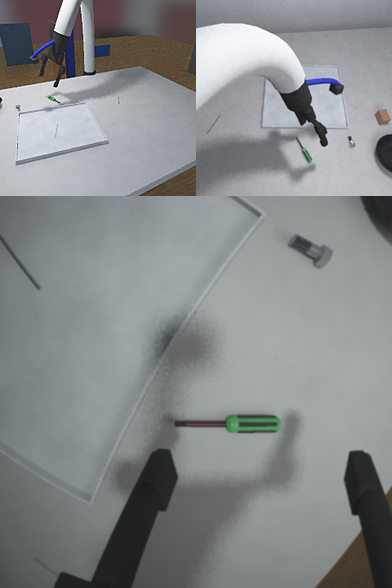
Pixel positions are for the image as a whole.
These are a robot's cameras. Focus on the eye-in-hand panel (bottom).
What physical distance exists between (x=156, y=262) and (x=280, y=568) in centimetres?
39.7

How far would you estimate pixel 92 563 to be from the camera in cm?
30.7

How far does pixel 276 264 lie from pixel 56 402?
0.232m

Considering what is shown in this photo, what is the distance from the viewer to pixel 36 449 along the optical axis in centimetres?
25.5

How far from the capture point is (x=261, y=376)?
0.247 meters

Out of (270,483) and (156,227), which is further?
(270,483)

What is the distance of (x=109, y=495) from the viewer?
27.6 centimetres

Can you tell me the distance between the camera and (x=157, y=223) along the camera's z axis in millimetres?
204

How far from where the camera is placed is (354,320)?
234 mm

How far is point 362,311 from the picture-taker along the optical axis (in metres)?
0.232

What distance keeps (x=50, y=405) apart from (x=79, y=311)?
0.089 m

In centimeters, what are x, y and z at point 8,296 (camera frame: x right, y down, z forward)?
(-18.0, -8.2, 21.4)

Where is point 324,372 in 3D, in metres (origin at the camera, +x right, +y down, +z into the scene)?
(0.122, -0.019, 0.249)

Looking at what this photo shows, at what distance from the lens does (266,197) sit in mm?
200

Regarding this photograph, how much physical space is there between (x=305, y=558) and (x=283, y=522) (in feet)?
0.301

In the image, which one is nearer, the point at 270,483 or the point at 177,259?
the point at 177,259
